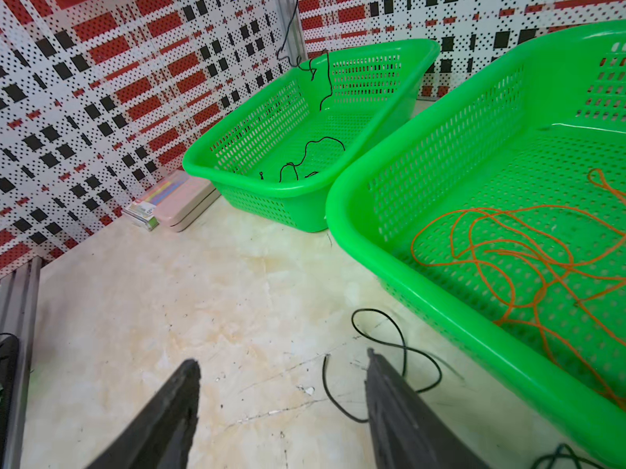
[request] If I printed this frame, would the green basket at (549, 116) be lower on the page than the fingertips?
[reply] No
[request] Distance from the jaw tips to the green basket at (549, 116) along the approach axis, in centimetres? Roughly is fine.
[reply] 28 centimetres
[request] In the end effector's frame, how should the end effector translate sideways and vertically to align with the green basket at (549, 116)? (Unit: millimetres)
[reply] Right 327 millimetres / up 62 millimetres
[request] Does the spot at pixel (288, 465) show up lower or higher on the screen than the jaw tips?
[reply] Lower
